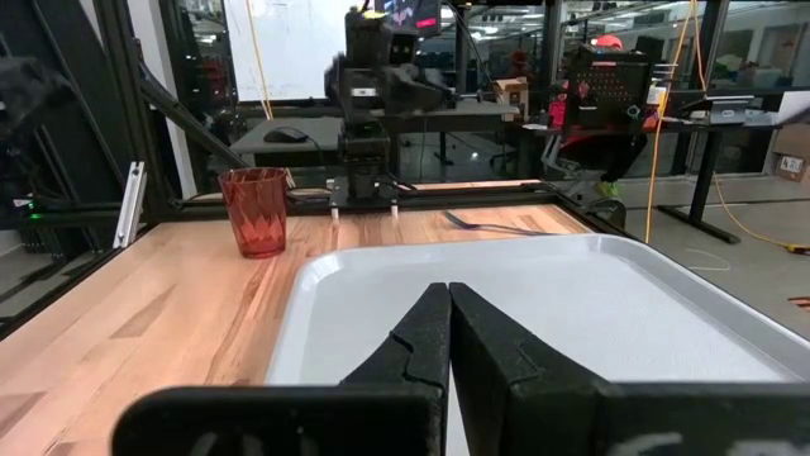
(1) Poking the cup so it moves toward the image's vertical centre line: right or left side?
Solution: Left.
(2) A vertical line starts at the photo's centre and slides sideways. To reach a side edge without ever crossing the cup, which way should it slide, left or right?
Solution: Right.
